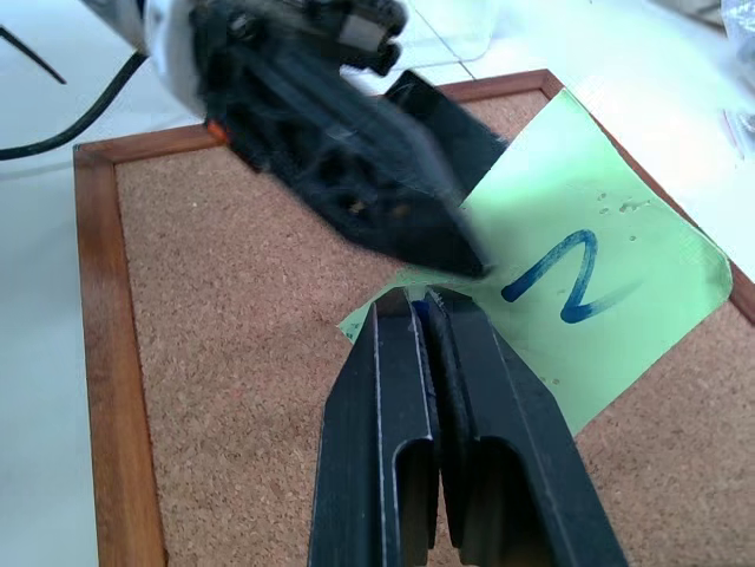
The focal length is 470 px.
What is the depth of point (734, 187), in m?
0.28
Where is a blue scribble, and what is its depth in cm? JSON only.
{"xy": [575, 312], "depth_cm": 10.7}
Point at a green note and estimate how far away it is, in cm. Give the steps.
Position in the image: (604, 277)
Opposite edges: (472, 193), (651, 363)
Apparent span = √((651 − 472)² + (363 − 193)²) = 247 px
Actual span ≈ 5.5 cm
Distance from the camera = focal length × actual span / apparent span = 470 × 5.5 / 247 = 10.5 cm
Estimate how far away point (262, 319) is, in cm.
19.2
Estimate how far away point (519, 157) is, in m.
0.11
